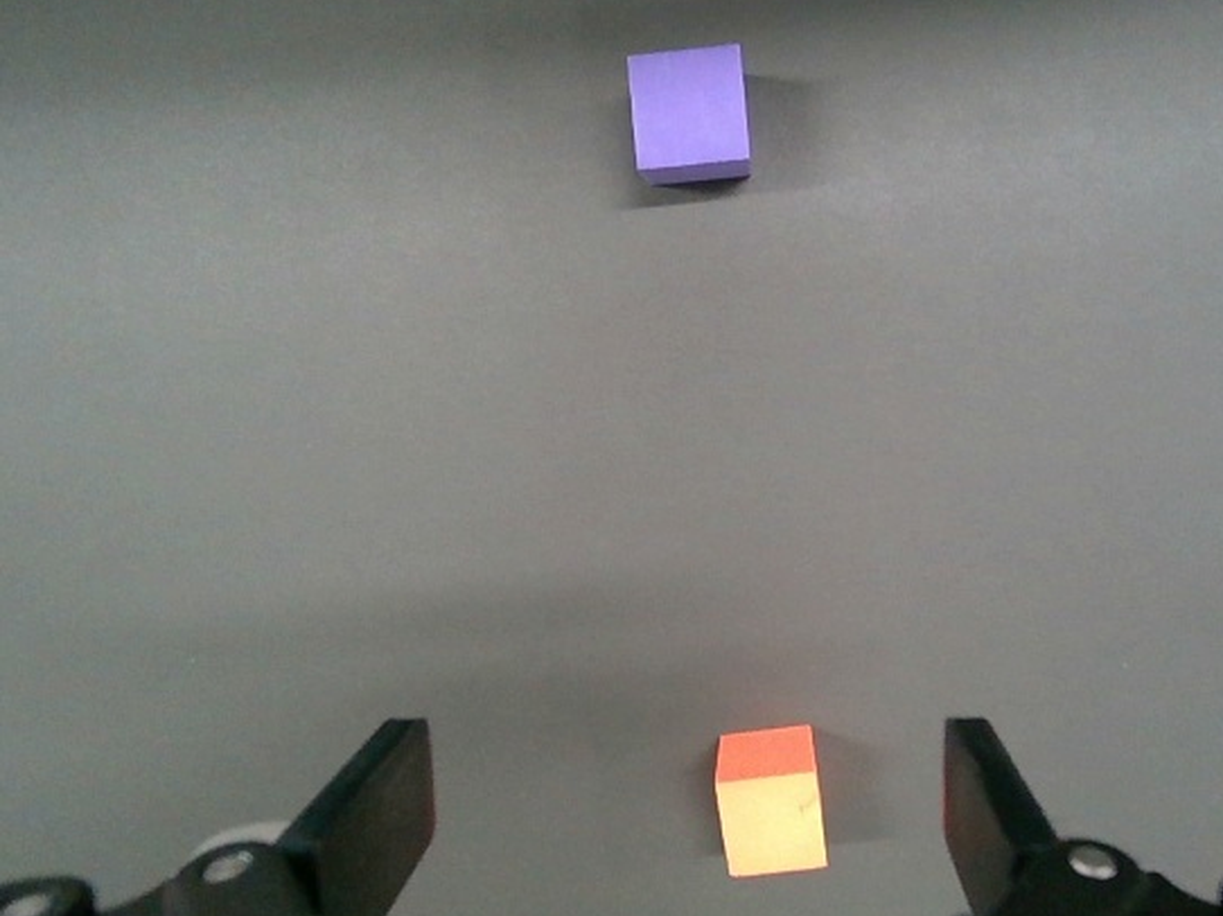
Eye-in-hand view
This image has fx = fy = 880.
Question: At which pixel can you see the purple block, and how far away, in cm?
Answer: (689, 109), 46.0cm

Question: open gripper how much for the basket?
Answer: Not in view

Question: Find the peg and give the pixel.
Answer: Not found

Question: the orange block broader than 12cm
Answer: No

